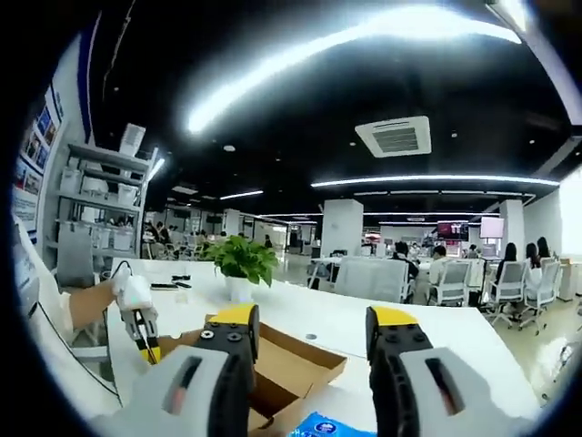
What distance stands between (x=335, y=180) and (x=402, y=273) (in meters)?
3.42

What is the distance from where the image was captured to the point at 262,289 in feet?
3.73

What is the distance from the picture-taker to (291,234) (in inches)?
198.53

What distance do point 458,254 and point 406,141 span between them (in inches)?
83.53

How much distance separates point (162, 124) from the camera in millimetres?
2147

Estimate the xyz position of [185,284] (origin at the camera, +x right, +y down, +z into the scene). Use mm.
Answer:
(-682, 353, 882)

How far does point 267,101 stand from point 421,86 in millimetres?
1776

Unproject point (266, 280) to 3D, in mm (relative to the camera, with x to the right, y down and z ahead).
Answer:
(-184, 277, 860)

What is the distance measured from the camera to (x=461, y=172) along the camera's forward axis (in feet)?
8.85

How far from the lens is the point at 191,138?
8.938 feet

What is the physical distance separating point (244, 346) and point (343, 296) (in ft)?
3.76

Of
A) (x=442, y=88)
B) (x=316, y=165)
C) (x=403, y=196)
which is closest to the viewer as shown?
(x=442, y=88)

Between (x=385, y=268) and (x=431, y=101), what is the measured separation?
189.5 centimetres

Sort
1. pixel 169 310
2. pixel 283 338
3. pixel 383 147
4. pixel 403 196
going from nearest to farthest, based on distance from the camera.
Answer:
1. pixel 283 338
2. pixel 169 310
3. pixel 383 147
4. pixel 403 196

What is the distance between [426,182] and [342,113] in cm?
289.4

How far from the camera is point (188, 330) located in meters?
0.46

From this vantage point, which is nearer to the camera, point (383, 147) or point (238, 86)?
point (238, 86)

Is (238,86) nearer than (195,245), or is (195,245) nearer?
(238,86)

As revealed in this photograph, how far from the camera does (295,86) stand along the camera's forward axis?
5.648ft

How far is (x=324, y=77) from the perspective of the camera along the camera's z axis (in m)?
1.55

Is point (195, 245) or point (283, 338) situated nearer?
point (283, 338)

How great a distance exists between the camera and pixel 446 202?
14.070 feet

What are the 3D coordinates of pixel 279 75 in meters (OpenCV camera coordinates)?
(-0.275, -1.523, 1.551)
